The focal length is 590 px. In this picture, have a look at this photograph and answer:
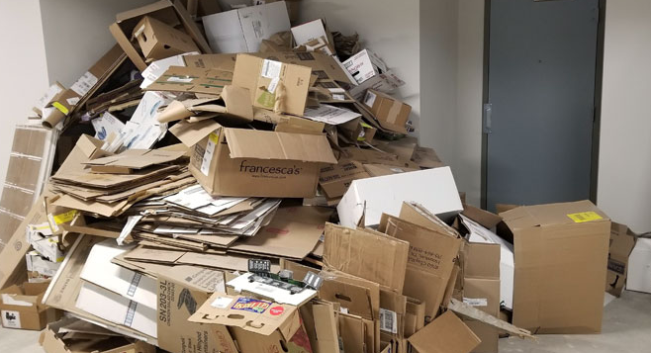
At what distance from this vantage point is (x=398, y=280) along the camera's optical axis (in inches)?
86.1

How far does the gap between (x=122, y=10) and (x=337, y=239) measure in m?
2.99

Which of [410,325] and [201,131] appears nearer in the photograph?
[410,325]

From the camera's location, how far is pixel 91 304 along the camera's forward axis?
278cm

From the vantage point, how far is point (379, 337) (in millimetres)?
2195

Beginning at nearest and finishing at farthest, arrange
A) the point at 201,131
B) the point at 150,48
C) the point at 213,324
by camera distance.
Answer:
1. the point at 213,324
2. the point at 201,131
3. the point at 150,48

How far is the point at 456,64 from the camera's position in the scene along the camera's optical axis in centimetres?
441

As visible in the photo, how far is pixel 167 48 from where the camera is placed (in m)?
3.74

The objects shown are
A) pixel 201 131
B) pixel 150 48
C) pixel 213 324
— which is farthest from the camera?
pixel 150 48

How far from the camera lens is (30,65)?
3916mm

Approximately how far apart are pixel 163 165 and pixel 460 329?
166cm

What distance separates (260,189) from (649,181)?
8.34 feet

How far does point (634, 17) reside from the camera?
144 inches

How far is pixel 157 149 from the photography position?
3.25 metres

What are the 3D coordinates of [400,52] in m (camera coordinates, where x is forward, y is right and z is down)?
(3.90, 0.49, -0.82)

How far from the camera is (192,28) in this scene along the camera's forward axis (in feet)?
13.4

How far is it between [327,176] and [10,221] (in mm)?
2232

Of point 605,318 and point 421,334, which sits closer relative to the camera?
point 421,334

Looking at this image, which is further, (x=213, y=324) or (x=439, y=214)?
(x=439, y=214)

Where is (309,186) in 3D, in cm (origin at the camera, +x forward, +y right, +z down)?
(290, -8, 5)

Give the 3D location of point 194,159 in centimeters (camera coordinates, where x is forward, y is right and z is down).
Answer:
(294, -65, -8)

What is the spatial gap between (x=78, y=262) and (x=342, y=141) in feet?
5.15

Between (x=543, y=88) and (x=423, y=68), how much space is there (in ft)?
2.97
